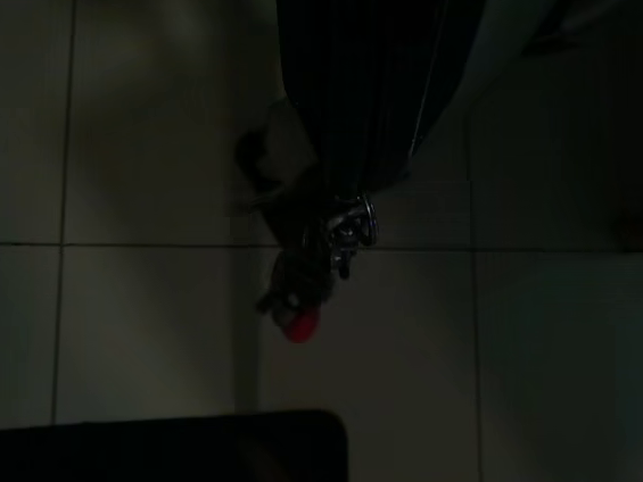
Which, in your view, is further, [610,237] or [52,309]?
[610,237]

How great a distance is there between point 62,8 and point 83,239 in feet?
1.02

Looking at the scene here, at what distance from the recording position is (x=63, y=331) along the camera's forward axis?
1.910 feet

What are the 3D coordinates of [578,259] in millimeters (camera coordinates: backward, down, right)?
(-778, 33, 446)

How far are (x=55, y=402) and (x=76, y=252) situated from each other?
0.20m

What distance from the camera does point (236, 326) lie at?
621mm

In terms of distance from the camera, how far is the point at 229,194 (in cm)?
62.4

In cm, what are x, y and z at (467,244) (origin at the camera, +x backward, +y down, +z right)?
(-71.5, 0.6, 23.1)

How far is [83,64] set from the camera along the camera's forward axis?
0.60 metres

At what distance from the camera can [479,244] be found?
724 millimetres

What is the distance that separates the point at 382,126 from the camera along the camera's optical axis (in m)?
0.08

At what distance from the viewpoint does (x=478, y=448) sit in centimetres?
69.9

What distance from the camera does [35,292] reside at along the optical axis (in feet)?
1.90

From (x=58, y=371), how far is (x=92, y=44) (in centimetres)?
43.5
